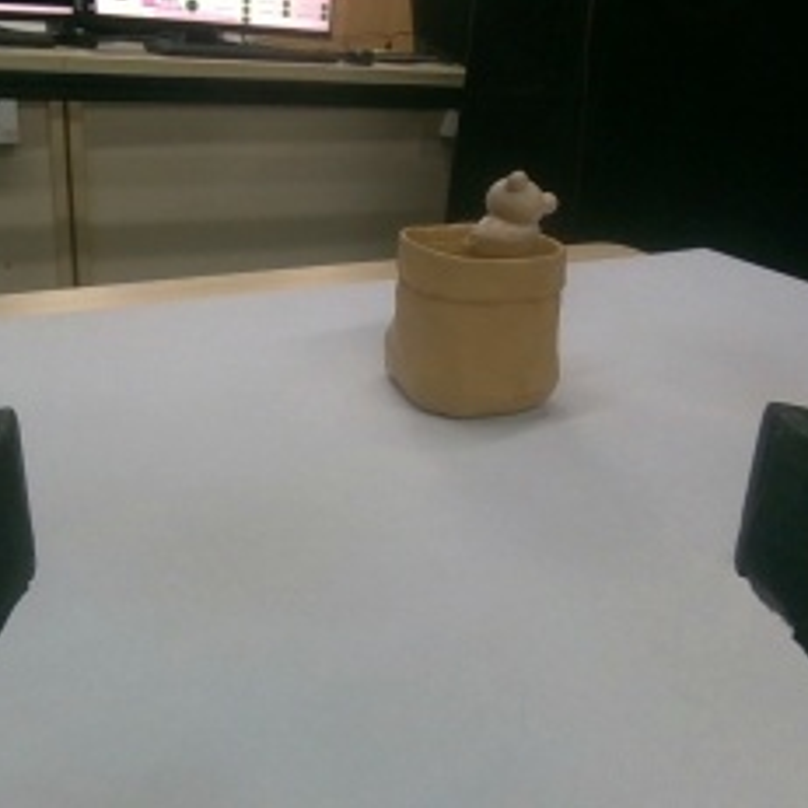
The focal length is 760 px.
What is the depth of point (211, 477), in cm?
29.8
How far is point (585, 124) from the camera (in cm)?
136.0
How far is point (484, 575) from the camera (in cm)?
25.7
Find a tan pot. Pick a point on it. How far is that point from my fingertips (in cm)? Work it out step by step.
Where the fingertips would meet: pixel (373, 439), depth ≈ 11.4 cm
Tan pot: pixel (477, 327), depth ≈ 33.3 cm
Forward = object depth − fingertip depth = 33.3 − 11.4 = 21.9 cm
Right of the fingertips ≈ 6.4 cm
Down from the fingertips ≈ -3.5 cm
Distance = √(forward² + right² + down²) = √(21.9² + 6.4² + (-3.5)²) = 23.1 cm
